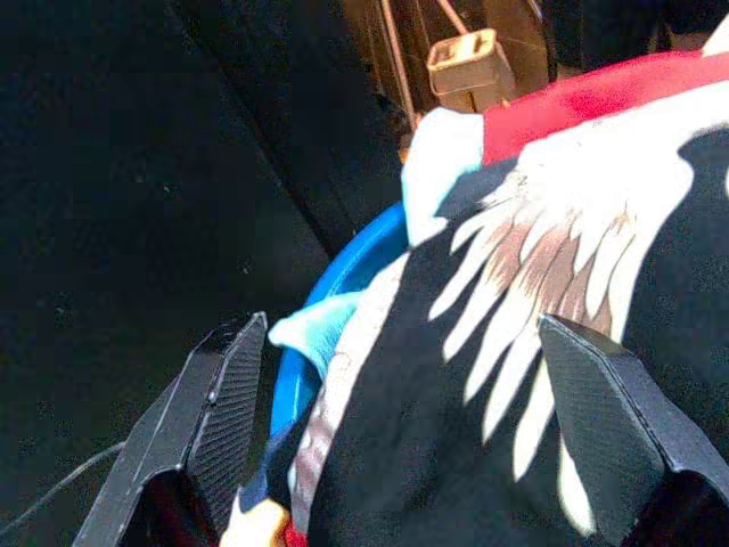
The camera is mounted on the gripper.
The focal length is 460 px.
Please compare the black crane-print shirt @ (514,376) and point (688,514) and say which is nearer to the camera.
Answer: point (688,514)
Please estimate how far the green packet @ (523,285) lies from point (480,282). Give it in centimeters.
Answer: green packet not found
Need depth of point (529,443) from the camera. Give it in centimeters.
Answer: about 11.2 centimeters
